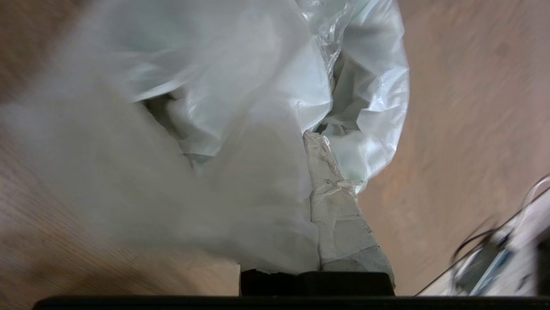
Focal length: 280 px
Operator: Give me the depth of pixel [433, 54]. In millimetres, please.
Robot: 585 millimetres
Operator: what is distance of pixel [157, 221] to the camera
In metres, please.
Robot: 0.525 metres
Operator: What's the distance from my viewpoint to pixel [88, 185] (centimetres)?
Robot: 46.2 centimetres
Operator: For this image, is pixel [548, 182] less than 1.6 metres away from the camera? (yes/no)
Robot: yes
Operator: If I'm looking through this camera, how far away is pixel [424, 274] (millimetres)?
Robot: 863 millimetres
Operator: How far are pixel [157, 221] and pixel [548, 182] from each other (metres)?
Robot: 1.200 metres
